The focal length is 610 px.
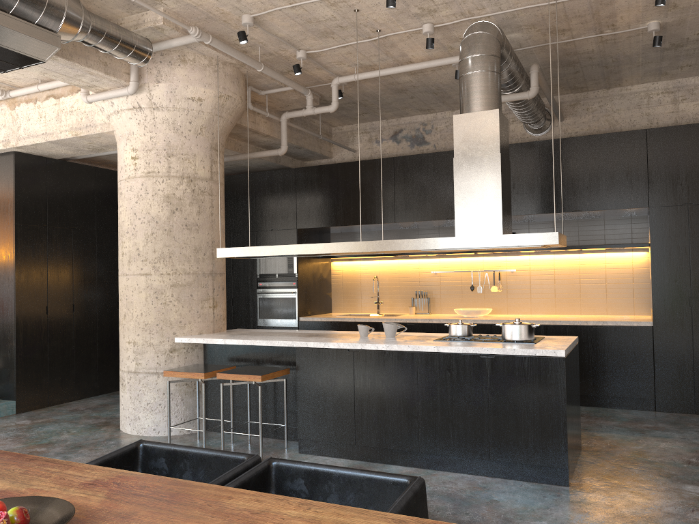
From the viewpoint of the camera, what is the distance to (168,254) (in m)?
5.86

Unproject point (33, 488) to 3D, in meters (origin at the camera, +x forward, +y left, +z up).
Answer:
(2.16, 1.12, -0.81)

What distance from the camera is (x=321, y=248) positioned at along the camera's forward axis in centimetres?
531

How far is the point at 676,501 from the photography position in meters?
3.90

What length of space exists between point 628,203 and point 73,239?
21.7 ft

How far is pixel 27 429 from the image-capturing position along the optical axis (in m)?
6.17

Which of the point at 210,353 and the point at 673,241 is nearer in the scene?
the point at 210,353

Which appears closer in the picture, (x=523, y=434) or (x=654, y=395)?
(x=523, y=434)

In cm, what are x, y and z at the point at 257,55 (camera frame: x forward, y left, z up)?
(625, 95, 213)

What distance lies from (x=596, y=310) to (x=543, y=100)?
281 cm

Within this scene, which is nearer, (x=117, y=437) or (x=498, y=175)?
(x=498, y=175)

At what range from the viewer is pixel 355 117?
872cm

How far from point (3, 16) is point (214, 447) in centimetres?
370

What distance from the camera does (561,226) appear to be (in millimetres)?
7819

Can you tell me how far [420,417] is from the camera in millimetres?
4665

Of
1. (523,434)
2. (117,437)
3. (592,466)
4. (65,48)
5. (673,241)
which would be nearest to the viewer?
(523,434)

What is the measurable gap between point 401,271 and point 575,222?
8.05 ft

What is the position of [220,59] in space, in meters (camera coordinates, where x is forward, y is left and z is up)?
(5.95, 1.26, 2.00)

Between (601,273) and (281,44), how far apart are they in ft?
15.6

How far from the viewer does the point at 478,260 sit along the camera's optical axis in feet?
27.2

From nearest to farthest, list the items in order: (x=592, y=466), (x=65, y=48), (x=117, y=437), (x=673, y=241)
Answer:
(x=592, y=466), (x=65, y=48), (x=117, y=437), (x=673, y=241)

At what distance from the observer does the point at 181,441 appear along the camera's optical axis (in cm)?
559

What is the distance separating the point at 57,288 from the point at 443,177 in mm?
4932
